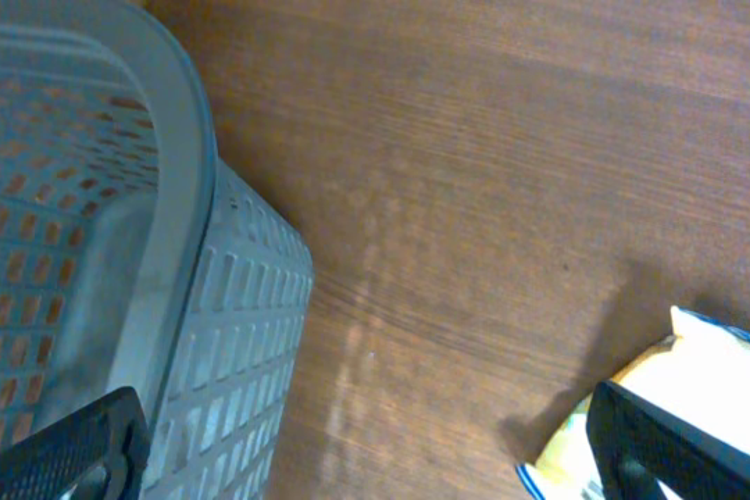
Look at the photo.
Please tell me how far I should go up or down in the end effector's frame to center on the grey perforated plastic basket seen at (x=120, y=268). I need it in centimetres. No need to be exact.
down 13

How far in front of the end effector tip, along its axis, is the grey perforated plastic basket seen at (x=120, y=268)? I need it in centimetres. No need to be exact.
31

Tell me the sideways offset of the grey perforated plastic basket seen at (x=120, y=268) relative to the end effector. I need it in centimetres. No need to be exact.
left 24

